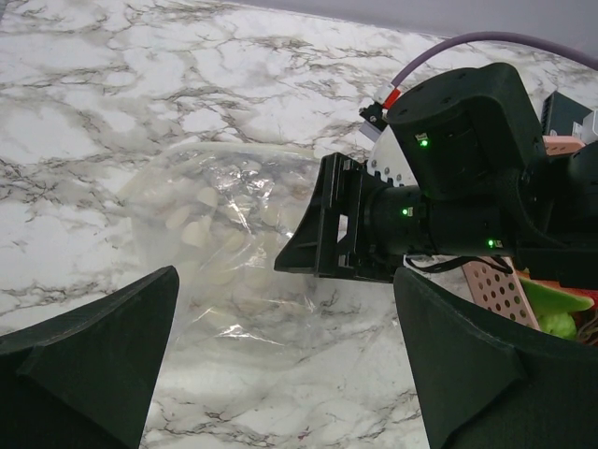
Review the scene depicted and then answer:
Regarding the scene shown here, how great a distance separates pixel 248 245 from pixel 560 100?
2.034 feet

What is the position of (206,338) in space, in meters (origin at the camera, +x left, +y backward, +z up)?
(0.097, -0.370, -0.110)

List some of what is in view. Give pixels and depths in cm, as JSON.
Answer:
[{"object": "zip-top bag", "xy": [224, 253], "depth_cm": 41.4}]

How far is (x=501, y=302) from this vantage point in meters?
0.407

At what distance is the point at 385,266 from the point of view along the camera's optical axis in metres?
0.315

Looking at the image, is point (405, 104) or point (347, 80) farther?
point (347, 80)

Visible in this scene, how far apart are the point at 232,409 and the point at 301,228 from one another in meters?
0.185

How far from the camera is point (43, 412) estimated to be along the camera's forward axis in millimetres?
72

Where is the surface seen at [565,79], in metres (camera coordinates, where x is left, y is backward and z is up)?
(-0.527, -0.724, 0.298)

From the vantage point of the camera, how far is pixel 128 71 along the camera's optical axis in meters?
0.496

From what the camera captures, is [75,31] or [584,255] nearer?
[584,255]

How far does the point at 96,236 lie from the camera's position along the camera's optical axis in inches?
15.38

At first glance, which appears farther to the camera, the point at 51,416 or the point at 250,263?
the point at 250,263

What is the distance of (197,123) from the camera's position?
48.3cm

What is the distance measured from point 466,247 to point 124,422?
0.716 ft

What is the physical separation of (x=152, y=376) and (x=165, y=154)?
378 millimetres

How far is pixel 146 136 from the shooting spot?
458mm

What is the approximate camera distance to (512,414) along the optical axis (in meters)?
0.067
